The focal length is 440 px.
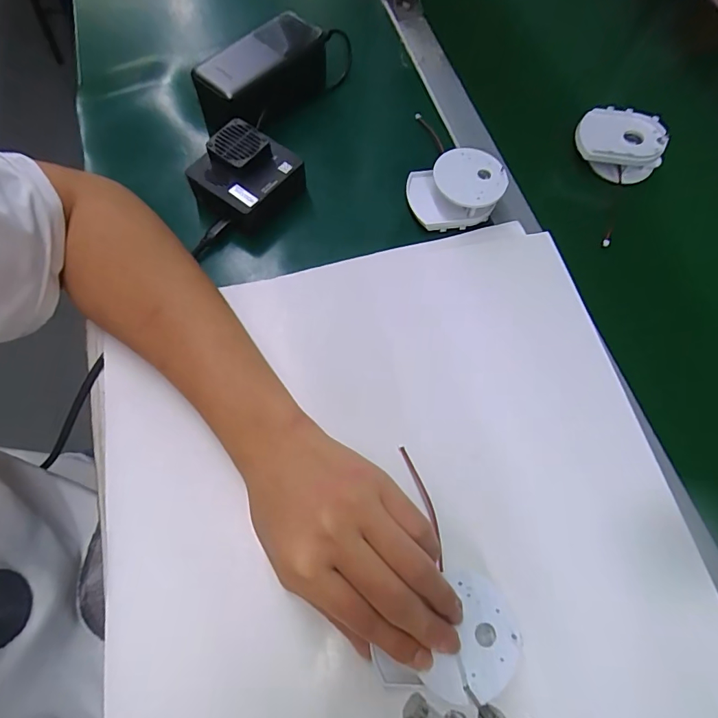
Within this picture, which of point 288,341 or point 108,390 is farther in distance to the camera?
point 288,341

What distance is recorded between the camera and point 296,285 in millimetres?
382

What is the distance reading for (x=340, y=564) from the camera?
222 mm

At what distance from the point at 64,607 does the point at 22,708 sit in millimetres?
60

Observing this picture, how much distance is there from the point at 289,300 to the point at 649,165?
1.234ft

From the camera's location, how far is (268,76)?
39.8cm

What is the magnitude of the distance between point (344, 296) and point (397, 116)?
20.7 centimetres

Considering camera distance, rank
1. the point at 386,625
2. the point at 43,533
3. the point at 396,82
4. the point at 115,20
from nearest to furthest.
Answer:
1. the point at 386,625
2. the point at 43,533
3. the point at 396,82
4. the point at 115,20

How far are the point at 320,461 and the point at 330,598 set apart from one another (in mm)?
71

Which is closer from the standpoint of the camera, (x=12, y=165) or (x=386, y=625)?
(x=386, y=625)

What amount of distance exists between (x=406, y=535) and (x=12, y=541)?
0.840 feet

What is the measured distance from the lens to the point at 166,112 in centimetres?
44.2

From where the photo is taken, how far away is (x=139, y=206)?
0.324 m

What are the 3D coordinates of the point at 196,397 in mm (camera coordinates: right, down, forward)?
(-107, 26, 291)

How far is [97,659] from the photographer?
304mm

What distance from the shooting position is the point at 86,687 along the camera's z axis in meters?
0.288

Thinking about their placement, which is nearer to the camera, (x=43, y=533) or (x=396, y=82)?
(x=43, y=533)

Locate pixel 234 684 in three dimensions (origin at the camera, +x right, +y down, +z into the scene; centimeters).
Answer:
(-7.5, 19.7, 26.6)

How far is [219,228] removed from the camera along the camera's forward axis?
37.4cm

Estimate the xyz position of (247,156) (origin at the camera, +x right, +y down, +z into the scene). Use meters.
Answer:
(-0.092, -0.167, 0.361)

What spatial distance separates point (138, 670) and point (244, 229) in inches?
12.42

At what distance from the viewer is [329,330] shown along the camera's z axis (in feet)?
1.377

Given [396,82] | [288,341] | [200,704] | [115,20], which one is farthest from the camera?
[115,20]
